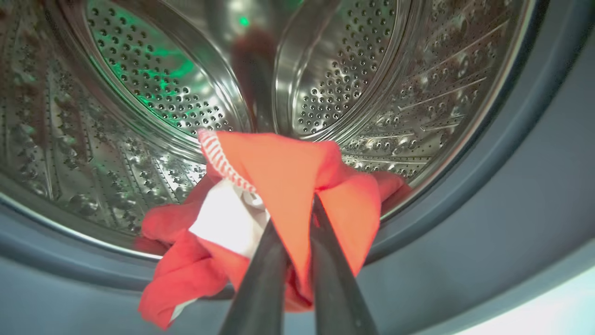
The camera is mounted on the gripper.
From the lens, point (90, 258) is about 16.9 centimeters away.
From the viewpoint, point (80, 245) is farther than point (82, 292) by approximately 2.3 centimeters.
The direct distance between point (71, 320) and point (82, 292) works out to 1.9 centimeters.
